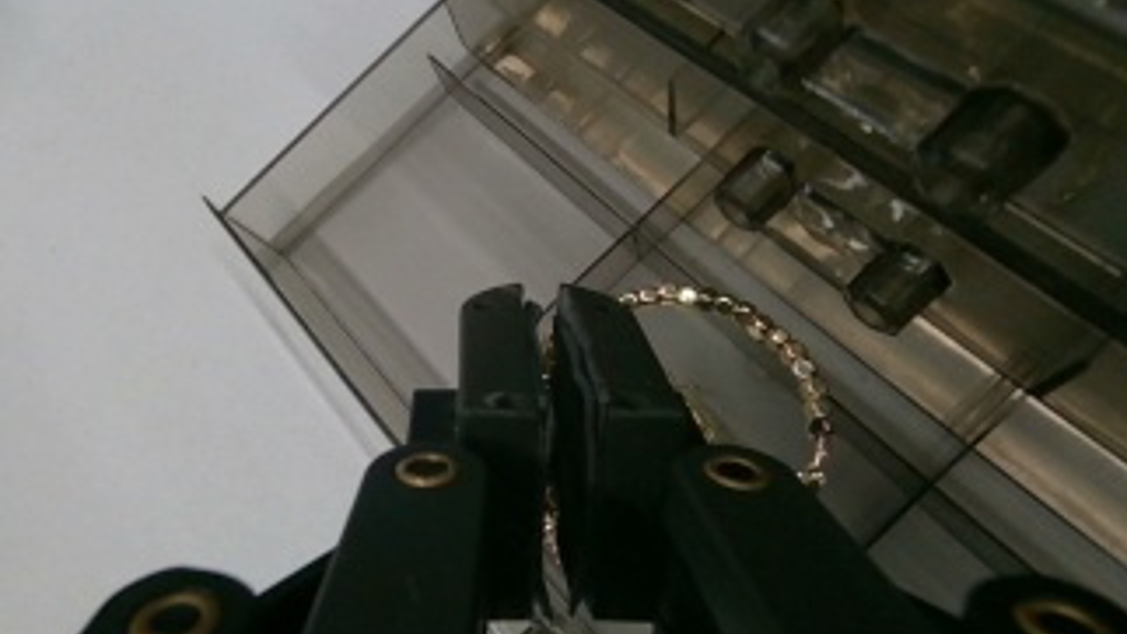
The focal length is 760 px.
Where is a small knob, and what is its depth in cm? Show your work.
Location: (901, 281)
Edge pixels: (863, 321), (927, 256)
Span in the image = sqrt((927 - 863)^2 + (321 - 256)^2) = 91 px
Physical span ≈ 1.2 cm
Distance from the camera = focal length * physical span / span in the image = 760 * 1.2 / 91 = 10.0 cm
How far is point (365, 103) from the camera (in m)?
0.215
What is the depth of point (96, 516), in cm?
19.6
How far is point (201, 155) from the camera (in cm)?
22.8
